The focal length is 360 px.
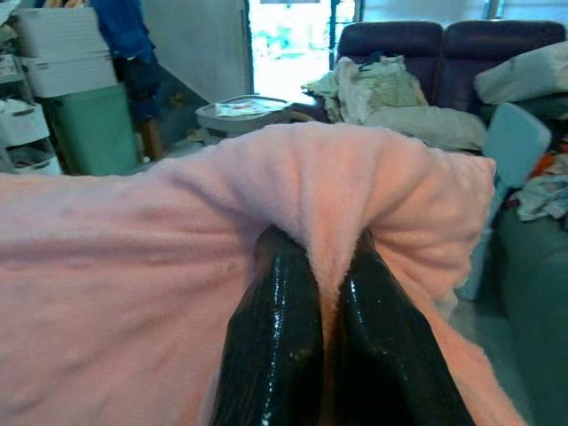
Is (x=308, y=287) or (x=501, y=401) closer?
(x=308, y=287)

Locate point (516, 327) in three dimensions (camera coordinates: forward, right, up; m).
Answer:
(0.946, 0.617, -0.305)

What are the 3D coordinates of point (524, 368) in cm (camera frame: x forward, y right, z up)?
(89.4, 60.1, -38.8)

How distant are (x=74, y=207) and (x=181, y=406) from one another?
0.08 metres

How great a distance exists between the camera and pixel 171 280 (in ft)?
0.36

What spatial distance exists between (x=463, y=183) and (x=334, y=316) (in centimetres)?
8.5

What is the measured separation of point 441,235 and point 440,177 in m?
0.02

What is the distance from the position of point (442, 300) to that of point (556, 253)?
36.74 inches

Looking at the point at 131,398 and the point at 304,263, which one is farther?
the point at 131,398

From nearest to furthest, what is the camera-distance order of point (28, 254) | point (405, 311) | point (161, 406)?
1. point (405, 311)
2. point (161, 406)
3. point (28, 254)

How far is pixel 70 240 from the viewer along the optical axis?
11.4 centimetres

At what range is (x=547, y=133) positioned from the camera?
36.96 inches

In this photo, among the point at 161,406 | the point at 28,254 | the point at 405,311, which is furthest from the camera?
the point at 28,254

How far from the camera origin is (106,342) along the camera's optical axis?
0.10m

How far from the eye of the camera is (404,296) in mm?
66

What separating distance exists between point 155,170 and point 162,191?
1.4 centimetres

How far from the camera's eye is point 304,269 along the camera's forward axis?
6.7cm

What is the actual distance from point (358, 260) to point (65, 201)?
0.11 m

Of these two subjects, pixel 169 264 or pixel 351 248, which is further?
pixel 169 264

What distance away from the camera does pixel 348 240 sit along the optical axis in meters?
0.07

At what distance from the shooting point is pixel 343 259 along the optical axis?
0.229 ft

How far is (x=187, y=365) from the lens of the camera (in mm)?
97

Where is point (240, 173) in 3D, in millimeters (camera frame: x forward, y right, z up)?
(101, -12, 11)
